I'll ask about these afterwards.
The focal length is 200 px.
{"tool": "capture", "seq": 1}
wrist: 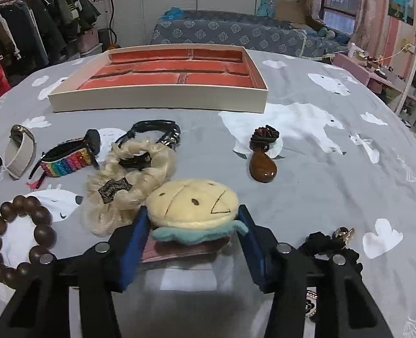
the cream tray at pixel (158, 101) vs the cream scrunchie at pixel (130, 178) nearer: The cream scrunchie
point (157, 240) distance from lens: 3.9 inches
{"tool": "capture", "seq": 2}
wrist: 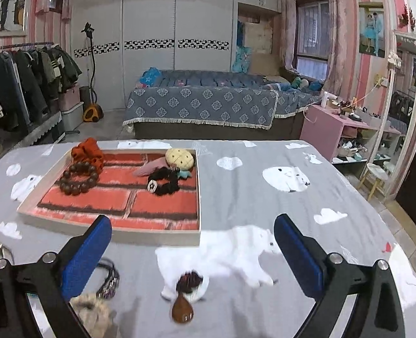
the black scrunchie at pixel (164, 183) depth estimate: 15.2 inches
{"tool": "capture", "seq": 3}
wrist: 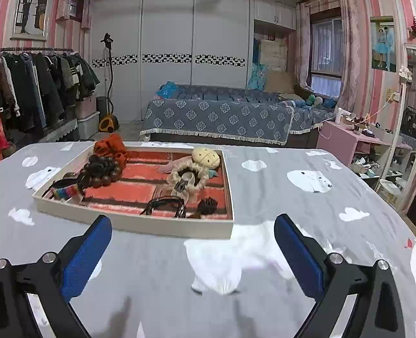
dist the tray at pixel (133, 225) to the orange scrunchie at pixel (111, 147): 9.5 inches
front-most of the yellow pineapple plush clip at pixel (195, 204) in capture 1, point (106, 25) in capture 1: The yellow pineapple plush clip at pixel (195, 204) in capture 1
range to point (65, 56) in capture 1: 64.7 inches
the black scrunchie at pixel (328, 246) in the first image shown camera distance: 4.7 inches
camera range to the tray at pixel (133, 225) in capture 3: 9.8 inches
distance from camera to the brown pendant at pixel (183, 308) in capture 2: 7.2 inches
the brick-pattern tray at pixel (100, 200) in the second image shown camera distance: 13.1 inches
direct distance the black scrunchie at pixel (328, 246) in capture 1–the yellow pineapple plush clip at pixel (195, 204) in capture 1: 4.2 inches
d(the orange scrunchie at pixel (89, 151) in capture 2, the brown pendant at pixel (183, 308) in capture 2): 15.1 inches
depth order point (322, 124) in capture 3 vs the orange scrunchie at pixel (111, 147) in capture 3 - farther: Point (322, 124) in capture 3
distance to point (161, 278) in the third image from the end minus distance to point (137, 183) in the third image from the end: -0.8 inches
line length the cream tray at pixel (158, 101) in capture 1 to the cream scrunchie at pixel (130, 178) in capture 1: 5.3 inches
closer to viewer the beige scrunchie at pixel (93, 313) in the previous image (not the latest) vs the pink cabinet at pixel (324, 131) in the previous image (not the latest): The beige scrunchie
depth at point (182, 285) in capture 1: 4.4 inches
